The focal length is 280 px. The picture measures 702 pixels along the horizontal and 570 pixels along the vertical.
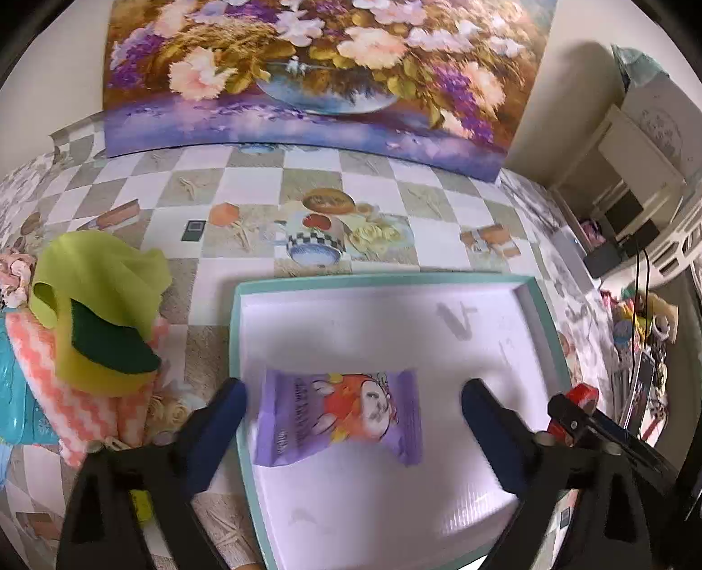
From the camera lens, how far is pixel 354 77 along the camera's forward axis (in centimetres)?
26.0

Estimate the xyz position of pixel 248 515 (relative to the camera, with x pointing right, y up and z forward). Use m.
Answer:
(-0.068, -0.149, 0.125)

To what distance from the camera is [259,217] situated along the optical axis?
0.244 metres

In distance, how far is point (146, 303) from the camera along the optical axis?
11.9 centimetres

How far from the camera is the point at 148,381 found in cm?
14.1

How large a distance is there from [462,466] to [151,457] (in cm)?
20.8

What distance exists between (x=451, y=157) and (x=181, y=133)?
1.191 ft

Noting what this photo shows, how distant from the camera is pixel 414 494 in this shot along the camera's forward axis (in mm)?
153

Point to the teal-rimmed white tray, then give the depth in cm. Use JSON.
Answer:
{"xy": [381, 280], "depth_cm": 20.8}

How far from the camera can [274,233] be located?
238 millimetres

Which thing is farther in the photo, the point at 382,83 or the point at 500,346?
the point at 382,83

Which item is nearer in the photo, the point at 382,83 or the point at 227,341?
the point at 227,341

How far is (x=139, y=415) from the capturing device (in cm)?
13.0

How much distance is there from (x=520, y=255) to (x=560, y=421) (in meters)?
0.237

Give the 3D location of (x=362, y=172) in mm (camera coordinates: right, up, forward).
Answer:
(14, 133, 309)

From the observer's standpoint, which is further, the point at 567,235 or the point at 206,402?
the point at 567,235

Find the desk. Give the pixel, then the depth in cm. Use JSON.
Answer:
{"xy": [263, 193], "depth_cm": 26.0}

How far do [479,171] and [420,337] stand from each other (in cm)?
29.8

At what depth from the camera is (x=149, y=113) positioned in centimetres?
22.9
